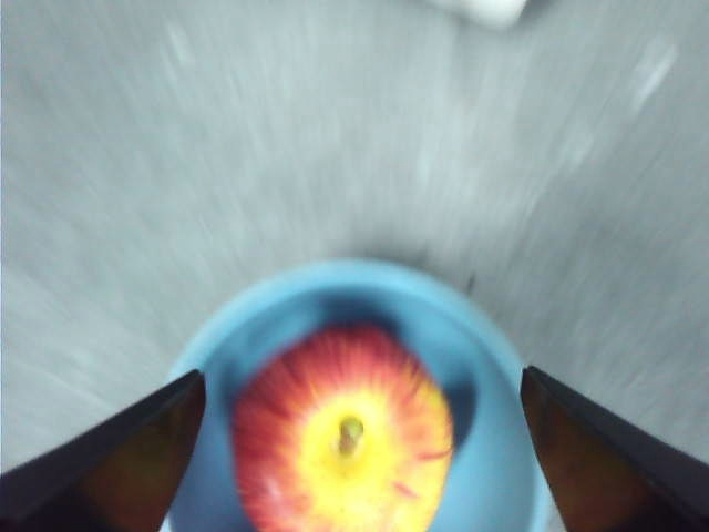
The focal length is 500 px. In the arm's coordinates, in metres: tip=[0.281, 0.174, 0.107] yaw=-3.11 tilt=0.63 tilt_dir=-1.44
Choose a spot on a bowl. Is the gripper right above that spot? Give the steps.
Bowl: pixel (487, 388)
Going straight down, the gripper lands at: (370, 386)
Gap right in the image ≈ 0.039 m
Gap up in the image ≈ 0.001 m
Image right, in the arm's axes = (cos(yaw), sin(yaw)) = (cos(-3.11), sin(-3.11)) = (-1.000, -0.032)
Image up, in the arm's axes = (-sin(yaw), cos(yaw)) = (0.032, -1.000)
Move = gap right × image right + gap up × image up = 0.039 × (-1.000, -0.032) + 0.001 × (0.032, -1.000) = (-0.039, -0.002) m
Target = tip + move = (0.281, 0.174) + (-0.039, -0.002) = (0.242, 0.172) m
Distance to move = √((-0.039)² + (-0.002)²) = 0.039 m
Lined up (within 0.02 m)? 0.039 ≥ 0.02, so no
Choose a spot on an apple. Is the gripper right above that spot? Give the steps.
Apple: pixel (346, 444)
Going straight down, the gripper lands at: (370, 386)
Gap right in the image ≈ -0.008 m
Gap up in the image ≈ -0.016 m
Image right, in the arm's axes = (cos(yaw), sin(yaw)) = (cos(-3.11), sin(-3.11)) = (-1.000, -0.032)
Image up, in the arm's axes = (-sin(yaw), cos(yaw)) = (0.032, -1.000)
Move = gap right × image right + gap up × image up = -0.008 × (-1.000, -0.032) + (-0.016) × (0.032, -1.000) = (0.007, 0.016) m
Target = tip + move = (0.281, 0.174) + (0.007, 0.016) = (0.288, 0.190) m
Distance to move = √(0.007² + 0.016²) = 0.017 m
Lined up (within 0.02 m)? 0.017 < 0.02, so yes
